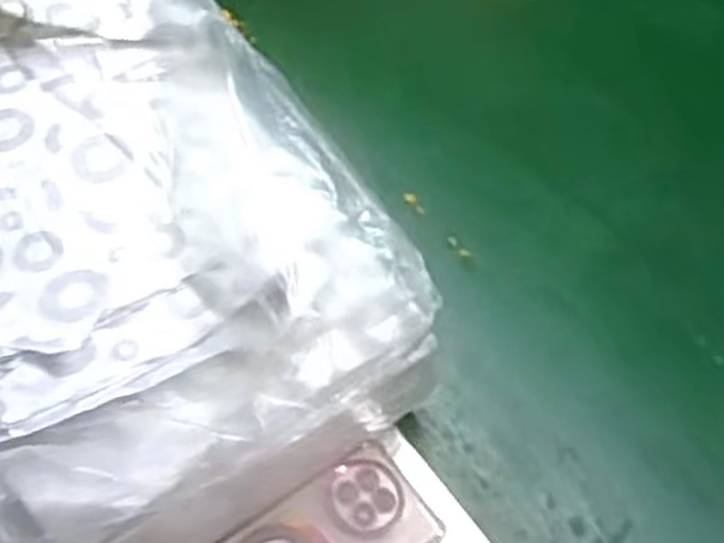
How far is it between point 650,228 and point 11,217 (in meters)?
0.557

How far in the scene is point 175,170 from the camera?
664mm

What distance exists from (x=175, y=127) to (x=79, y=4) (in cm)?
15.1

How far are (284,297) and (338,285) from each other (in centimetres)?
4.6

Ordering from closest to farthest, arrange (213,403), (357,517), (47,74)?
(213,403)
(357,517)
(47,74)

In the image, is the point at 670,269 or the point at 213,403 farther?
the point at 670,269

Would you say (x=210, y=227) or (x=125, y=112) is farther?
(x=125, y=112)

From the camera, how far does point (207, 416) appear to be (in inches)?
22.00

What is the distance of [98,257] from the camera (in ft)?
2.031

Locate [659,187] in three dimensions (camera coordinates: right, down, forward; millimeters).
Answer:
(272, -82, 900)

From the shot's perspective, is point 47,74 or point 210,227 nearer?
point 210,227

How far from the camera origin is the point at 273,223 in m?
0.612

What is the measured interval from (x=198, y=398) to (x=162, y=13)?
0.351 m

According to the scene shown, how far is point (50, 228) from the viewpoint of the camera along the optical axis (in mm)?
629

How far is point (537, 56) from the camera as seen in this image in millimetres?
1204

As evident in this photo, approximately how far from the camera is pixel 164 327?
586 millimetres

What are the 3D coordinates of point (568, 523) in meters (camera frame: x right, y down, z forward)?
(0.136, 0.168, 0.689)

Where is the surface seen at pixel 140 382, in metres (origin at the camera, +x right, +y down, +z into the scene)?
(-0.136, 0.069, 0.562)

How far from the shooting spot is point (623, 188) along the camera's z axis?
904 mm

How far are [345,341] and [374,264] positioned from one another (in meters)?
0.054

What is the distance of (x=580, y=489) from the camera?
715 millimetres

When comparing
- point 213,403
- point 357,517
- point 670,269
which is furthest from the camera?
point 670,269

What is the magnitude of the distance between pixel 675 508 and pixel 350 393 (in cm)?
27.9
